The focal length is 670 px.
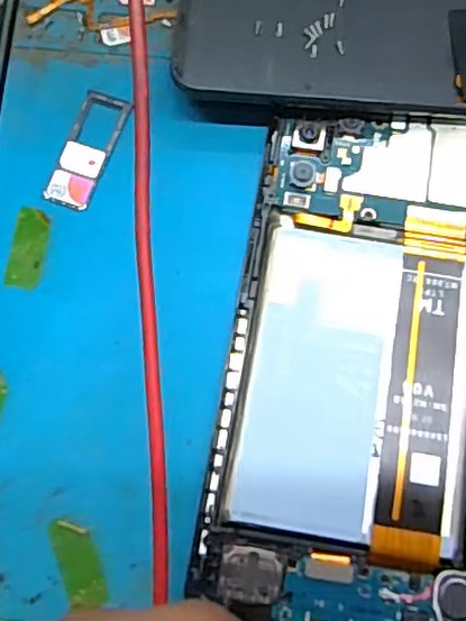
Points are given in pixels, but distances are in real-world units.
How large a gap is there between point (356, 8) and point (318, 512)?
0.151 meters

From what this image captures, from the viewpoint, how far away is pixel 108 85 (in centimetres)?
20.8

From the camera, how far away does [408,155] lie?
0.193 m

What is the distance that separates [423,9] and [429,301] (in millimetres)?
96

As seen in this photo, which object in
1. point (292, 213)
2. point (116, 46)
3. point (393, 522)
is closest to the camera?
point (393, 522)

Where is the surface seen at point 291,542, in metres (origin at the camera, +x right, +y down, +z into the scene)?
(0.016, 0.059, 0.174)

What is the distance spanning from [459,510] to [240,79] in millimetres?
135

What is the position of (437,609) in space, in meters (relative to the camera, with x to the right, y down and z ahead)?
(0.051, 0.074, 0.169)

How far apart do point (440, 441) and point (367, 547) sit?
0.032 metres

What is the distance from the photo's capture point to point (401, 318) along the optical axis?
0.182 meters

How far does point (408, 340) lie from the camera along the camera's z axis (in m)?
0.180

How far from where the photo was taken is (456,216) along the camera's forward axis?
18.9 cm

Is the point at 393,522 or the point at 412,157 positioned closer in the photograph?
the point at 393,522

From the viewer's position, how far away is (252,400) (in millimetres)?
181

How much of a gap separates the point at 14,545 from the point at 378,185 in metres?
0.141

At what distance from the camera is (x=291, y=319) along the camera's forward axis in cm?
18.4

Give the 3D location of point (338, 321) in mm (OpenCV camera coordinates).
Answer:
(30, 3, 183)

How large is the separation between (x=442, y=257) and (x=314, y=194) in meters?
0.041

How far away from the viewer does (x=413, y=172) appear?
0.630 feet

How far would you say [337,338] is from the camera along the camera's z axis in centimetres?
18.2

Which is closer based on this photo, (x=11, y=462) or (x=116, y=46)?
(x=11, y=462)

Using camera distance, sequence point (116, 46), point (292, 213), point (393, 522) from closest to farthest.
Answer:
1. point (393, 522)
2. point (292, 213)
3. point (116, 46)
